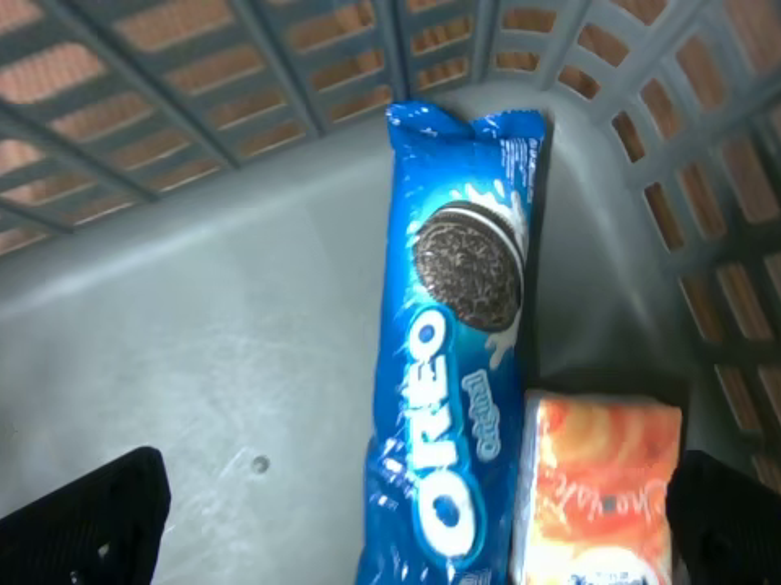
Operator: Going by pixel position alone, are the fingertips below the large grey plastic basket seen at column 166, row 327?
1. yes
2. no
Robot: 1.
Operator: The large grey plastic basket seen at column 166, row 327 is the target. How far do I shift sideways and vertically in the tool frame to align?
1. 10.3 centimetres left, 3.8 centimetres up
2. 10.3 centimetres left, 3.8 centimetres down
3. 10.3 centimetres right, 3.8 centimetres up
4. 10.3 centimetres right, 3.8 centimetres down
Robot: 2.
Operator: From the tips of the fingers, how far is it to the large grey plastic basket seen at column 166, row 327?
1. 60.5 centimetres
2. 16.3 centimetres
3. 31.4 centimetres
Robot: 2.
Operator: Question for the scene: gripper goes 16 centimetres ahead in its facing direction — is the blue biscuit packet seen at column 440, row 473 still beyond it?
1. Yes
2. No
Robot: 2.
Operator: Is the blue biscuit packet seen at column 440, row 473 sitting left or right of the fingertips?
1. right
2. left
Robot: 1.
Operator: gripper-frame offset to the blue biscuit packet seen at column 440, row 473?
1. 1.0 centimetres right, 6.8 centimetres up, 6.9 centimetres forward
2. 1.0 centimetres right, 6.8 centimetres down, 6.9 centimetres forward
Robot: 2.
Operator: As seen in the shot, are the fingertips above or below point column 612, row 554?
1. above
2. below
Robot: 1.
